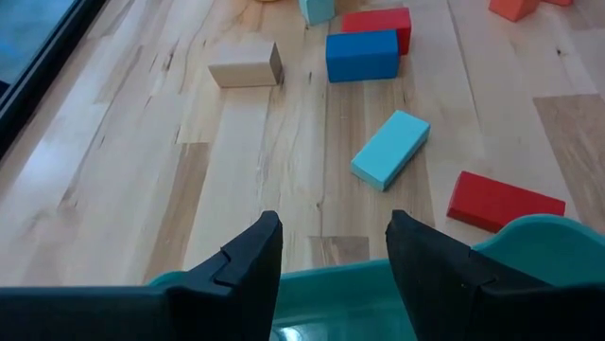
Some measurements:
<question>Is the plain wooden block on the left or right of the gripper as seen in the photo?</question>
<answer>left</answer>
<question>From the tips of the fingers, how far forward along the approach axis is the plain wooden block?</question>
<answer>19.3 cm</answer>
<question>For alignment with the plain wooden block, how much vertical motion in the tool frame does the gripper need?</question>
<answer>5.4 cm up</answer>
